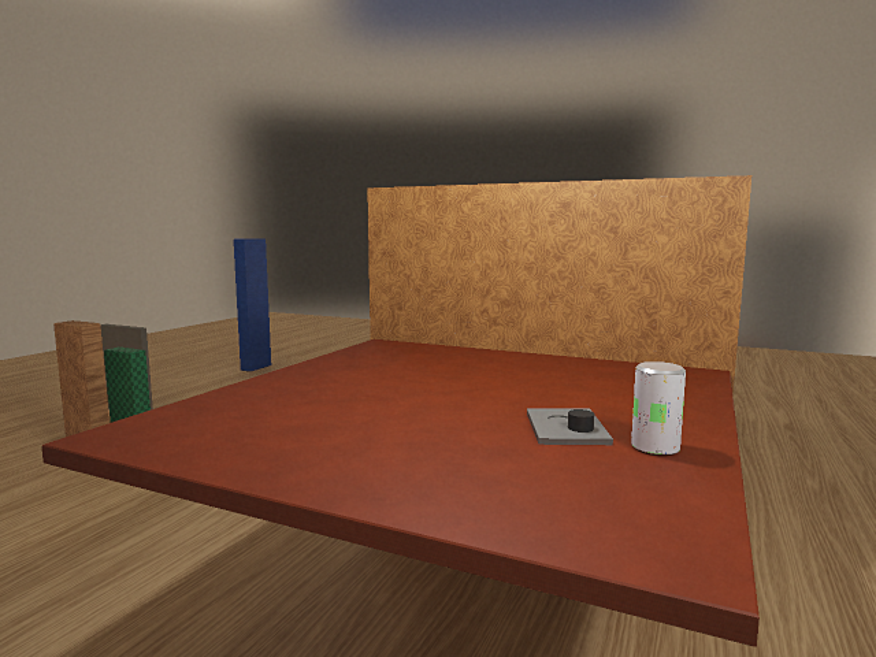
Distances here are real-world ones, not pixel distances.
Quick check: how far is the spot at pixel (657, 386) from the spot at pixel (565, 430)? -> 16.0 cm
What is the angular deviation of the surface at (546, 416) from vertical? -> 88°
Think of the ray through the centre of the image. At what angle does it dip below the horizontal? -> 9°
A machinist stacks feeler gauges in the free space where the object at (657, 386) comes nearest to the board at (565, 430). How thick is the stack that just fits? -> 2.6 cm
